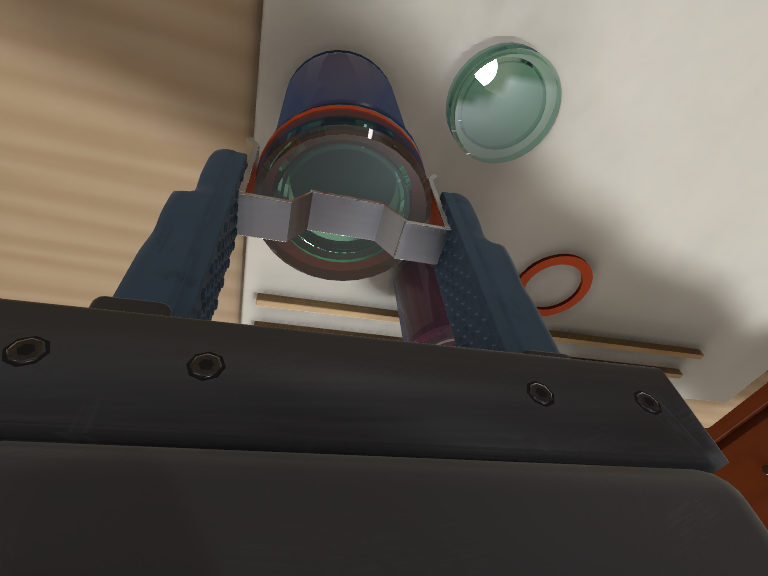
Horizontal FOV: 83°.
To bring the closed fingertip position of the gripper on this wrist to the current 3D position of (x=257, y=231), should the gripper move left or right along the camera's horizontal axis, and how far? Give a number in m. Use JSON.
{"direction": "left", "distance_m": 0.024}

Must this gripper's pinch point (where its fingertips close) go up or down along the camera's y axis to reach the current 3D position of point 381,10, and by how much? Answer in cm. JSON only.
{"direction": "up", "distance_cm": 9.8}

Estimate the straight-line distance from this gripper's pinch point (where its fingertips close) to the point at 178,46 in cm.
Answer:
13.7

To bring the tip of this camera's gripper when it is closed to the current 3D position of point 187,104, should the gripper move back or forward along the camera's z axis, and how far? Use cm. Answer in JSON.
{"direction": "forward", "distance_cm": 8.0}

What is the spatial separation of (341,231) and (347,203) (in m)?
0.011

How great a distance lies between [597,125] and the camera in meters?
0.247

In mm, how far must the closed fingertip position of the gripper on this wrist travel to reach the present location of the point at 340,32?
107

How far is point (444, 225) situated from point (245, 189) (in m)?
0.061

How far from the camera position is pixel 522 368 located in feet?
0.239

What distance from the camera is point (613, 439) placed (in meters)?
0.066

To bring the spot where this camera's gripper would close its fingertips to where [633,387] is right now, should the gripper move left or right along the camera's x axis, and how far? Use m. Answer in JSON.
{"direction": "right", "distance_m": 0.057}

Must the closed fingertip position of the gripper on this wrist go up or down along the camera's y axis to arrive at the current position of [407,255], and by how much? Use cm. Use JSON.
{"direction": "down", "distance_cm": 2.0}

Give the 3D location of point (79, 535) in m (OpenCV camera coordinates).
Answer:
(-0.028, 0.023, 0.040)

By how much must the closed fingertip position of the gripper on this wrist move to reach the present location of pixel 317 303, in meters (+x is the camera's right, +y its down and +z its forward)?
(-0.034, 0.042, 0.162)

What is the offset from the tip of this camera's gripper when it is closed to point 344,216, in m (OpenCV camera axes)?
(0.001, 0.008, -0.010)

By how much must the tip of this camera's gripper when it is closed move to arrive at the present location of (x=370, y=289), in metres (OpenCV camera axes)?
(0.004, 0.032, 0.163)

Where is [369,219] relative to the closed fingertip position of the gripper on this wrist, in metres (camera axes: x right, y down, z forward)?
(0.009, 0.008, -0.009)

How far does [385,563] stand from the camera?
0.146ft

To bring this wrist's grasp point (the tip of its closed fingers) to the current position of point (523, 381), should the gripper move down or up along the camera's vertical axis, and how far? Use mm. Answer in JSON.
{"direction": "down", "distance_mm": 46}
